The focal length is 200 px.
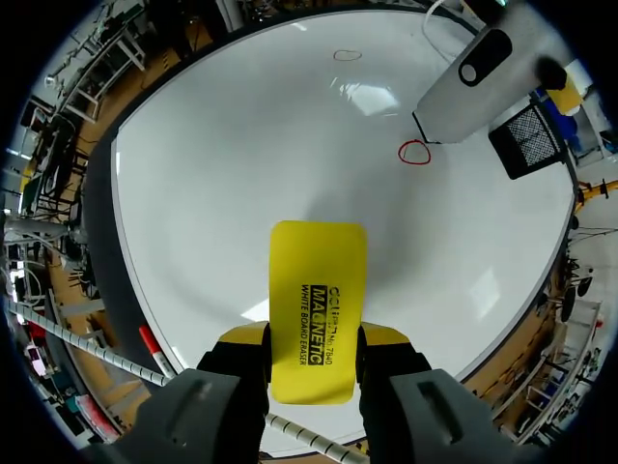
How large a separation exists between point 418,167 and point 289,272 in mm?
163

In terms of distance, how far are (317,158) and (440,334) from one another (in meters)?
0.214

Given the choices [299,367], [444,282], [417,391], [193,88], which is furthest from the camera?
[193,88]

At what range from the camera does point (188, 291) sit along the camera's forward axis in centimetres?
17.2

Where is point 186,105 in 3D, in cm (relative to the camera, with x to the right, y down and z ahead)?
(-17.0, -17.5, 19.0)

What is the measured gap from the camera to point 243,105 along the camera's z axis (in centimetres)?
18.5

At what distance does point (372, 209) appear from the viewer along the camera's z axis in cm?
17.2

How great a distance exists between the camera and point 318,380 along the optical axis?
88mm

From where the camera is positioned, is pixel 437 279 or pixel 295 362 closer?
pixel 295 362

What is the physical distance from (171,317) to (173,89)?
0.324 metres

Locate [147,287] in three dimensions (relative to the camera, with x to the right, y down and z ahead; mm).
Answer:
(-196, 60, 174)

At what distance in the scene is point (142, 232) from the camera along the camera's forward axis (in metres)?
0.180

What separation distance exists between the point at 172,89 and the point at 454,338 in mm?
504

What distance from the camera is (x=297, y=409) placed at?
0.522 ft

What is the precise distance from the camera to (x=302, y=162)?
0.580 ft

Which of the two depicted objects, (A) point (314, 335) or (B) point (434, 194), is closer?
(A) point (314, 335)

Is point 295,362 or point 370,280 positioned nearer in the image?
point 295,362

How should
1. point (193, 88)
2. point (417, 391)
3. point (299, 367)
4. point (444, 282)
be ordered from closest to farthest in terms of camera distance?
point (417, 391)
point (299, 367)
point (444, 282)
point (193, 88)

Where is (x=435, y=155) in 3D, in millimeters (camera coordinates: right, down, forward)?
(128, -86, 173)

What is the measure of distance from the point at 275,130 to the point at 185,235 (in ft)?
0.453

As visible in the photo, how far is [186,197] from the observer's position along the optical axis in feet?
0.589

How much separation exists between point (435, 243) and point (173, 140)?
31.4 cm

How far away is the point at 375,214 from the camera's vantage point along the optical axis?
6.75 inches
